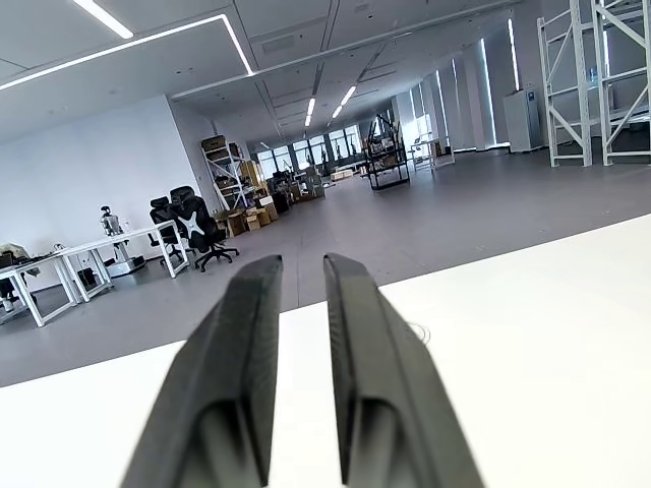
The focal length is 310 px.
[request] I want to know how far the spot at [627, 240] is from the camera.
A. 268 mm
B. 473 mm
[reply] B. 473 mm
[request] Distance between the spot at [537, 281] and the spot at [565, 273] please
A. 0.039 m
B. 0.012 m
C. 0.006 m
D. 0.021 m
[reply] A. 0.039 m
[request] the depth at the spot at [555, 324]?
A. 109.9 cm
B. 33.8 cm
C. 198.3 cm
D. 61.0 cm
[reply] B. 33.8 cm
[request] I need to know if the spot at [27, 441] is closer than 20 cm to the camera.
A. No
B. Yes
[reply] A. No
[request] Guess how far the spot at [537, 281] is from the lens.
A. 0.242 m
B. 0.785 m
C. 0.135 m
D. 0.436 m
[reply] D. 0.436 m
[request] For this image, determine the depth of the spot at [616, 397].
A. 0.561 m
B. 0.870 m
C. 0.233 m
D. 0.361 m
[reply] C. 0.233 m
